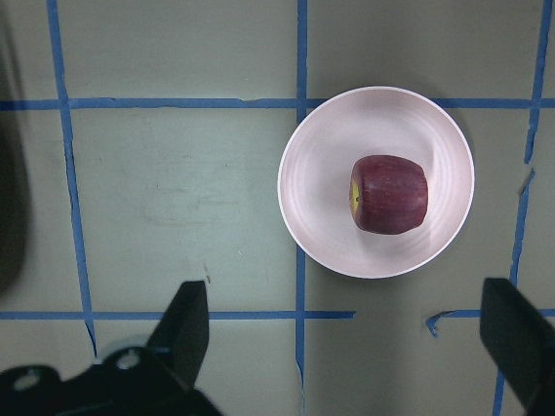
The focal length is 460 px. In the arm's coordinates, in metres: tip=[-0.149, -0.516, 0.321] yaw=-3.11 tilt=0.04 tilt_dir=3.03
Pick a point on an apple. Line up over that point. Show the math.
Apple: pixel (387, 184)
Going straight down, the gripper lands at: (317, 153)
Error right in the picture ≈ 0.059 m
Error up in the picture ≈ -0.018 m
Picture right, in the arm's axes = (cos(yaw), sin(yaw)) = (cos(-3.11), sin(-3.11)) = (-1.000, -0.032)
Picture up, in the arm's axes = (-sin(yaw), cos(yaw)) = (0.032, -1.000)
Move = error right · picture right + error up · picture up = 0.059 · (-1.000, -0.032) + (-0.018) · (0.032, -1.000) = (-0.060, 0.016) m
New position = tip + move = (-0.149, -0.516) + (-0.060, 0.016) = (-0.209, -0.500) m
Length of the move = √((-0.060)² + 0.016²) = 0.062 m
Lined up to begin with (within 0.02 m)? 0.062 ≥ 0.02, so no
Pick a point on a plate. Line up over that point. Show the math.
Plate: pixel (362, 123)
Going straight down, the gripper lands at: (317, 153)
Error right in the picture ≈ 0.046 m
Error up in the picture ≈ 0.030 m
Picture right, in the arm's axes = (cos(yaw), sin(yaw)) = (cos(-3.11), sin(-3.11)) = (-1.000, -0.032)
Picture up, in the arm's axes = (-sin(yaw), cos(yaw)) = (0.032, -1.000)
Move = error right · picture right + error up · picture up = 0.046 · (-1.000, -0.032) + 0.030 · (0.032, -1.000) = (-0.045, -0.031) m
New position = tip + move = (-0.149, -0.516) + (-0.045, -0.031) = (-0.194, -0.547) m
Length of the move = √((-0.045)² + (-0.031)²) = 0.055 m
Lined up to begin with (within 0.02 m)? 0.055 ≥ 0.02, so no
